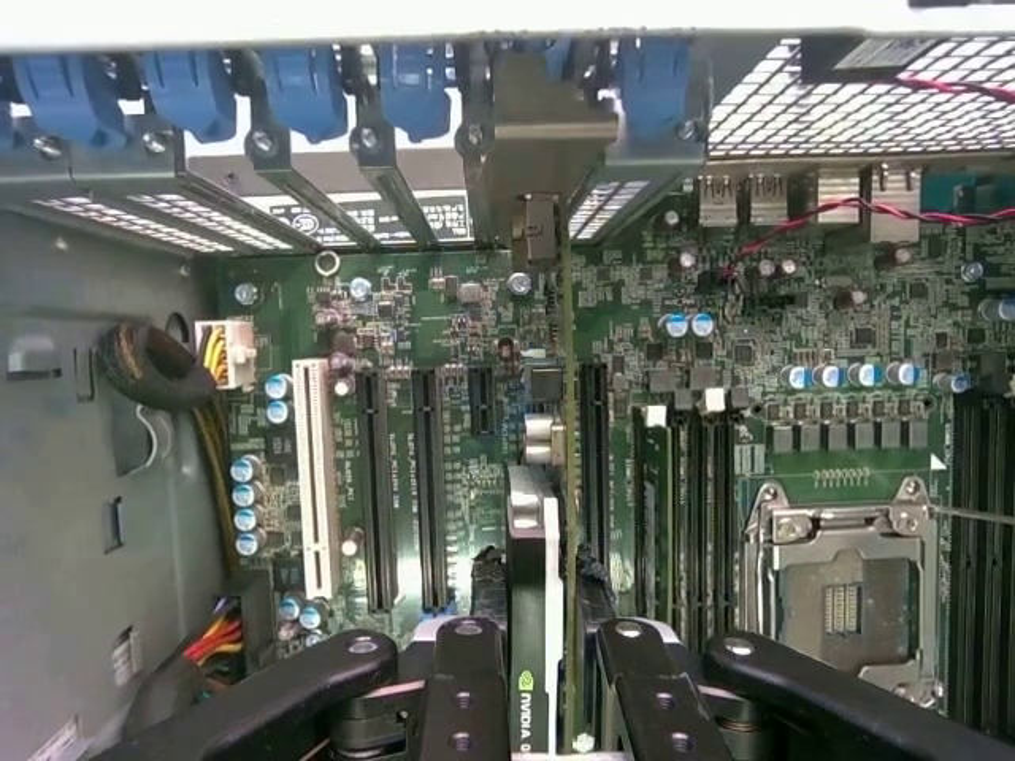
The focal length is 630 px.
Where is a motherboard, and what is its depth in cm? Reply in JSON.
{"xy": [773, 452], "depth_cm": 23.7}
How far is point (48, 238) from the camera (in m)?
0.151
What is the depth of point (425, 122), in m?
0.112
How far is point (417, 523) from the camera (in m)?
0.235
